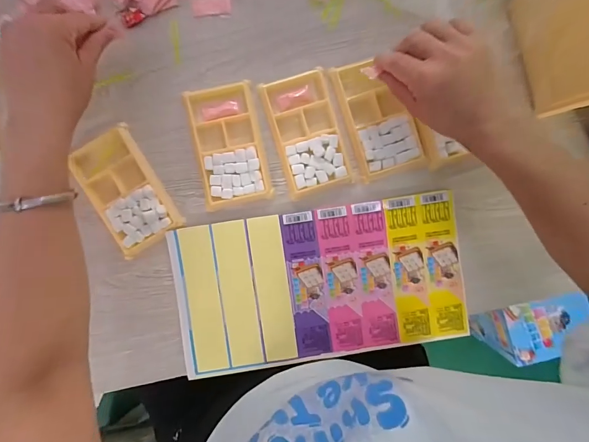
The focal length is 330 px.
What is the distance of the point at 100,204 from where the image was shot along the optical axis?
0.365 meters

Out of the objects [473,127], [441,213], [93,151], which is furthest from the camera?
[441,213]

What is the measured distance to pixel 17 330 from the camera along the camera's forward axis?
0.809 ft

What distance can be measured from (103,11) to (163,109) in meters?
0.127

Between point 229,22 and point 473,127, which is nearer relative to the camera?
point 473,127

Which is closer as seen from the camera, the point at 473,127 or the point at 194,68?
the point at 473,127

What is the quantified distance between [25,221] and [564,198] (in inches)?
17.97

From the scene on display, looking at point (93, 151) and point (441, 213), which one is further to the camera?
point (441, 213)

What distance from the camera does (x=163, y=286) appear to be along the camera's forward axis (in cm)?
39.2

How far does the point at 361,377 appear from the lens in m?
0.313

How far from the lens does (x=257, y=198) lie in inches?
14.96

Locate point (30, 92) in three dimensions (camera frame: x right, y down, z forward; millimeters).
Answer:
(-221, -108, 261)

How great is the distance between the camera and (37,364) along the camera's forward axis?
253 mm

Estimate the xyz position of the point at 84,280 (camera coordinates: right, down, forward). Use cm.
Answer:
(-18.9, 5.3, 29.5)

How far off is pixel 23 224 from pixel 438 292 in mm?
422

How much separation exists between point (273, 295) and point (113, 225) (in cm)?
19.7

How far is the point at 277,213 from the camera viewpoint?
387 millimetres

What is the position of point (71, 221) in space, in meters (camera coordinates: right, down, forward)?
(-0.203, 0.000, 0.292)

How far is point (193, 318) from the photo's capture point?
15.30 inches

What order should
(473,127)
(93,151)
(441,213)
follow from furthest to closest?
(441,213) > (93,151) > (473,127)

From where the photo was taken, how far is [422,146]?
1.286 feet

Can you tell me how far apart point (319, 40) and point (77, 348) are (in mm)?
394
